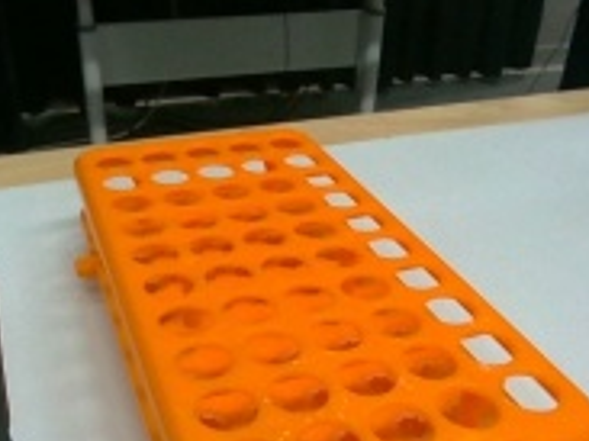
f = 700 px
Is the orange rack at pixel 323,352 nearer to the camera than the surface at 107,75, or the other way round?
The orange rack at pixel 323,352, it seems.
Is the surface at 72,339 farther from the camera than the surface at 574,268, or is it the other way around?
I think the surface at 574,268.
I need to know: is the surface at 297,94 nearer the camera than the surface at 107,59 is? (Y/N)
N.
Tell me the distance from the camera to the surface at 40,300. Answer in inches.
Maybe 12.6 in.
How far is the surface at 391,278 from me, looking through this camera? Answer in inches.
Roughly 10.5 in.
Find the real distance, not the image one, between the surface at 107,59 and the orange rack at pixel 323,352. Answer in inches.
I'd say 64.5 in.
